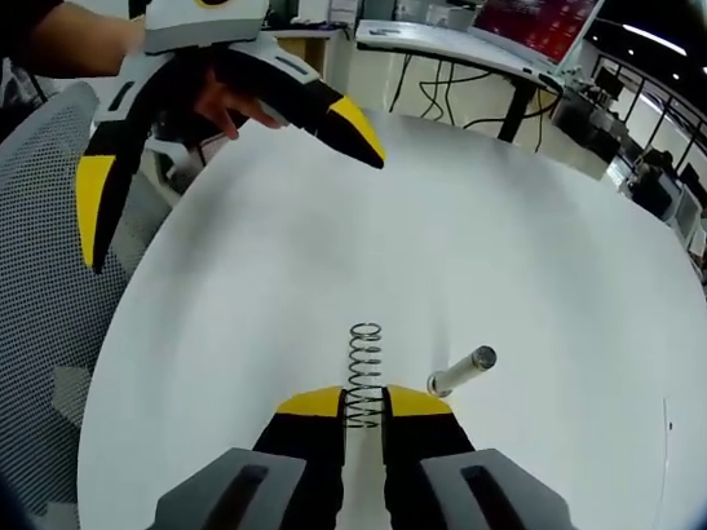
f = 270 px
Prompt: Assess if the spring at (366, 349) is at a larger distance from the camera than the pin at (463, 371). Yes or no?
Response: yes

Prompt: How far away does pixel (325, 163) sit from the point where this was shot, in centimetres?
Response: 28.1

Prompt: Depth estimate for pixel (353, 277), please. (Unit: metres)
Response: 0.196

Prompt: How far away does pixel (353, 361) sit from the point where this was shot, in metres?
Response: 0.159

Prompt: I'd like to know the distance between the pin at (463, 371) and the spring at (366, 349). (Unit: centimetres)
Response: 6.5

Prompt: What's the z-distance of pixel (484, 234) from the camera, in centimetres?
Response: 23.8

